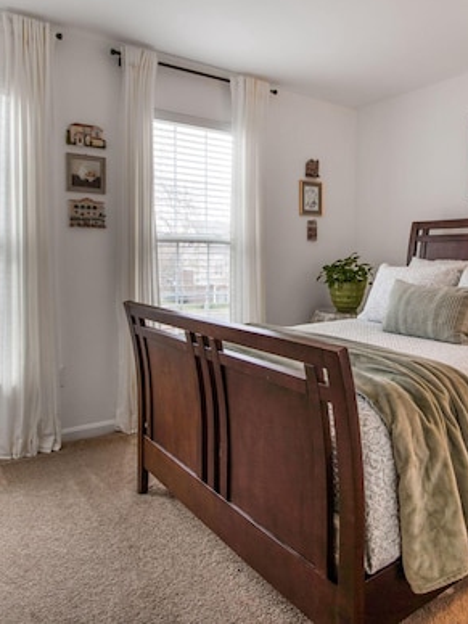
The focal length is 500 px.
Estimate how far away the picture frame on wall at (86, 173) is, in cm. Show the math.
Opposite edges: (85, 154), (85, 193)
Real size: about 24.7 cm
Size in the image = 193 - 154 = 39 px
Depth = focal length * real size / size in the image = 500 * 24.7 / 39 = 316.7 cm
